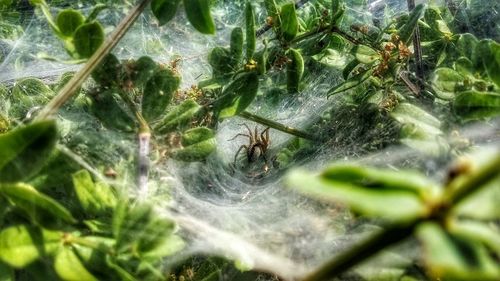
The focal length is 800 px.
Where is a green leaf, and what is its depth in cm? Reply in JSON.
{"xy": [360, 197], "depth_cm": 21.4}
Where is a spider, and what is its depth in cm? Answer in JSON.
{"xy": [254, 144], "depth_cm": 46.1}
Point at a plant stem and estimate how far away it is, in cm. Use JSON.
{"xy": [276, 125], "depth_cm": 42.7}
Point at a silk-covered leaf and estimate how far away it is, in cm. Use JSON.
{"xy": [159, 93], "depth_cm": 35.8}
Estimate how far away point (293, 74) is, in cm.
42.1
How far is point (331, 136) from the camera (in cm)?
45.6
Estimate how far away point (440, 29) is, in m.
0.444
